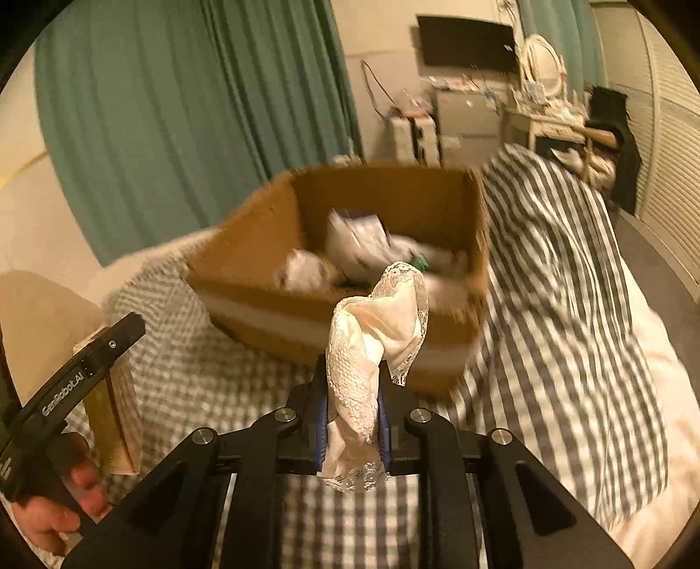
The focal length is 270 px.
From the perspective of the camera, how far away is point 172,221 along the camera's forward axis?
45.54 inches

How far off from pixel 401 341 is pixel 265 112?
2283 millimetres

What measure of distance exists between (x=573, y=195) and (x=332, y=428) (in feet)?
1.328

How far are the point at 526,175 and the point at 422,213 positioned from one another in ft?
0.577

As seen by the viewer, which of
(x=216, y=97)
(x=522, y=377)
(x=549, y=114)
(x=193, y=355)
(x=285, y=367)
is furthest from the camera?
(x=216, y=97)

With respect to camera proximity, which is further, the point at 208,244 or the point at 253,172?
the point at 253,172

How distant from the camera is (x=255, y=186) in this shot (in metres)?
2.067

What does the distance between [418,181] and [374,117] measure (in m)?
1.791

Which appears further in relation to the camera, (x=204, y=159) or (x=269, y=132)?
(x=269, y=132)

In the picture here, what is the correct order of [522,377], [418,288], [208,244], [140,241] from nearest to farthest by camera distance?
[418,288]
[522,377]
[208,244]
[140,241]

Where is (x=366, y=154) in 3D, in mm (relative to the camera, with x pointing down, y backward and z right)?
(-1069, -1885, 123)

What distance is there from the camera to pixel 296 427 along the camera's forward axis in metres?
0.075

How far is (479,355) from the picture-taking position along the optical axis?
10.27 inches

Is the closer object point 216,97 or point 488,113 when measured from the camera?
point 488,113

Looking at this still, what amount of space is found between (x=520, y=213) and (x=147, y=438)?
0.598 meters

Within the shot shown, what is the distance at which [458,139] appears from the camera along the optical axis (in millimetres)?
1376

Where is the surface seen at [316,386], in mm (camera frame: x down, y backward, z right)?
(34, -94, -12)

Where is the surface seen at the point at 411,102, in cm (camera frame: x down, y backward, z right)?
(-119.6, -134.8, 37.9)

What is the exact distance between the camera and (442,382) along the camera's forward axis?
201 mm

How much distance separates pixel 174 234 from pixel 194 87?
3.449 ft

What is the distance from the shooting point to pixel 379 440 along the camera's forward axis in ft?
0.272

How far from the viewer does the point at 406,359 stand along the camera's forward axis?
0.378 feet

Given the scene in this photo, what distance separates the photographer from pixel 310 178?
36.4cm
